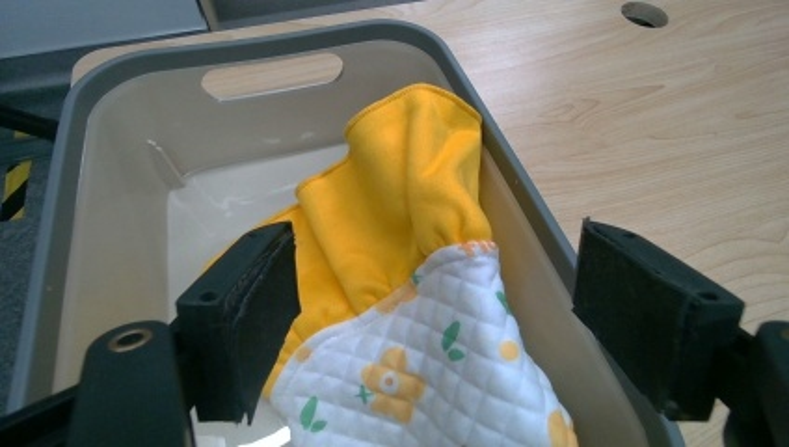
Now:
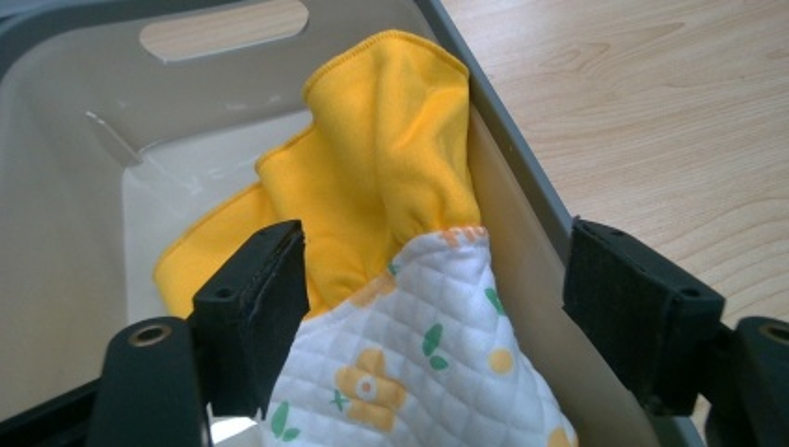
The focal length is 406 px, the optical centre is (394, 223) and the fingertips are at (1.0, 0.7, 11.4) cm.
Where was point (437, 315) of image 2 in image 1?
[455, 314]
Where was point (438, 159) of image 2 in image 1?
[458, 186]
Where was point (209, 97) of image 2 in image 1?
[251, 132]
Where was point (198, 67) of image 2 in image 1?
[246, 107]
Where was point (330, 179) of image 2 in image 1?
[360, 204]
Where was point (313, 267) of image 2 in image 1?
[343, 278]
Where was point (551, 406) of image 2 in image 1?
[551, 394]
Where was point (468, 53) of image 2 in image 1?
[480, 103]
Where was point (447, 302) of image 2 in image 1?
[464, 302]
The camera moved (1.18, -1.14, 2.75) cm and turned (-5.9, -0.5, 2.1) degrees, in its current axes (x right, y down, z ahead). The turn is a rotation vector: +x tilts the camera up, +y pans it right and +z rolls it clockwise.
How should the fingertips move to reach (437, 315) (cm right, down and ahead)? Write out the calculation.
Match in image 1: (455, 314)
Lens distortion: small
With the camera's turn undone = (455, 314) rotated by (5.9, 0.5, -2.1) degrees = (460, 269)
Disparity in y = 269 − 315 = -46 px
Pixels from centre = 269 − 223 = 46 px
Depth = (focal length × move down − pixels from centre × move ahead) ÷ disparity = (406 × (-1.14) − 46 × 2.75) ÷ (-46) = (-462.84 − 126.5) ÷ (-46) = -589.34 ÷ (-46) = 12.8 cm
Right of the camera = (x − centre x) × depth ÷ focal length = (437 − 394) × 12.8 ÷ 406 = 1.4 cm
Down from the camera = (y − centre y) × depth ÷ focal length = (315 − 223) × 12.8 ÷ 406 = 2.9 cm
Offset = (right, down, depth) − fingertips = (1.4, 2.9, 12.8) − (1.0, 0.7, 11.4) = (0.4, 2.2, 1.4) cm
Is that point where the fingertips would close? no
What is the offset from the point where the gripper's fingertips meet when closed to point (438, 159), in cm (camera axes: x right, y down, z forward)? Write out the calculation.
Match in image 1: (458, 186)
Lens distortion: small
With the camera's turn undone = (458, 186) rotated by (5.9, 0.5, -2.1) degrees = (460, 141)
Disparity in x = 460 − 438 = 22 px
Pixels from centre = 460 − 394 = 66 px
Depth = (focal length × move right − pixels from centre × move ahead) ÷ disparity = (406 × 1.18 − 66 × 2.75) ÷ 22 = (479.08 − 181.5) ÷ 22 = 297.58 ÷ 22 = 13.5 cm
Right of the camera = (x − centre x) × depth ÷ focal length = (438 − 394) × 13.5 ÷ 406 = 1.5 cm
Down from the camera = (y − centre y) × depth ÷ focal length = (159 − 223) × 13.5 ÷ 406 = -2.1 cm
Offset = (right, down, depth) − fingertips = (1.5, -2.1, 13.5) − (1.0, 0.7, 11.4) = (0.5, -2.8, 2.1) cm
Is that point where the fingertips would close? no
